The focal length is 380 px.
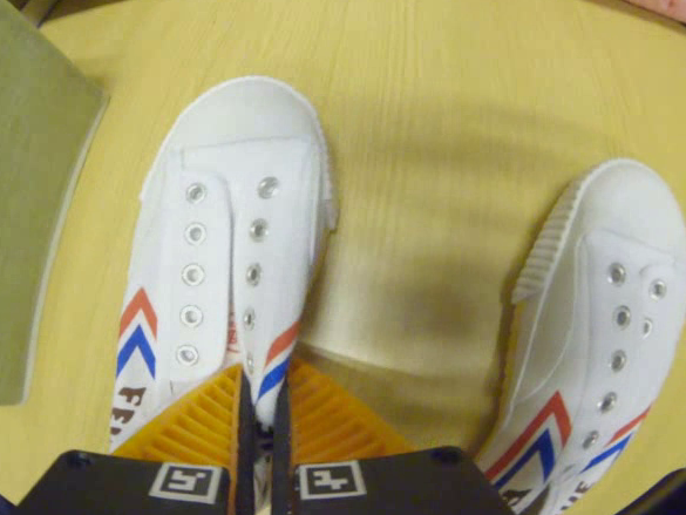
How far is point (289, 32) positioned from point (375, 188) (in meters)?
0.14

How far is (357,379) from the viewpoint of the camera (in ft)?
0.56

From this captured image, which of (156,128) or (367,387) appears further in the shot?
(156,128)

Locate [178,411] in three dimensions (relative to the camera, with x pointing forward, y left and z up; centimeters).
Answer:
(10.2, 4.8, -5.8)

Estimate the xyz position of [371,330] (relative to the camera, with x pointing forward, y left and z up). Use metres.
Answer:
(0.174, -0.014, -0.039)

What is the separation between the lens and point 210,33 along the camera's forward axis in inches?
8.50

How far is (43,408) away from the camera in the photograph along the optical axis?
0.17 m

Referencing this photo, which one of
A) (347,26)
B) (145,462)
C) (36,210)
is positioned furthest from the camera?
(347,26)

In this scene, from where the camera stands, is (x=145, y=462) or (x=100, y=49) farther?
(x=100, y=49)

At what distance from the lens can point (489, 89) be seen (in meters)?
0.19

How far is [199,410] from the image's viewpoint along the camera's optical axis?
105 millimetres

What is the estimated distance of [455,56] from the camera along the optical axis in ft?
0.64

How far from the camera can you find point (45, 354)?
18.0 cm

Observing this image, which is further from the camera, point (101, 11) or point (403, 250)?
point (101, 11)

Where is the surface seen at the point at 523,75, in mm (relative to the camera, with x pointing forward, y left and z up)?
(189, -120, 120)

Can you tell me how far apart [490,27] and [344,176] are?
0.543 feet

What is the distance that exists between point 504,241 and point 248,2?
0.859 feet

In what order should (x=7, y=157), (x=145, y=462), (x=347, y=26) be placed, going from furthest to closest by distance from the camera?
(x=347, y=26), (x=7, y=157), (x=145, y=462)

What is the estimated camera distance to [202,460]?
80 mm

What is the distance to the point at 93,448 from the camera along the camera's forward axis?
166 millimetres

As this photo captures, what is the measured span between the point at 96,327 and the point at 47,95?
170 millimetres

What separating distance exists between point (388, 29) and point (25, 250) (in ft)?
0.94

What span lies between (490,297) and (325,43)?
0.20m
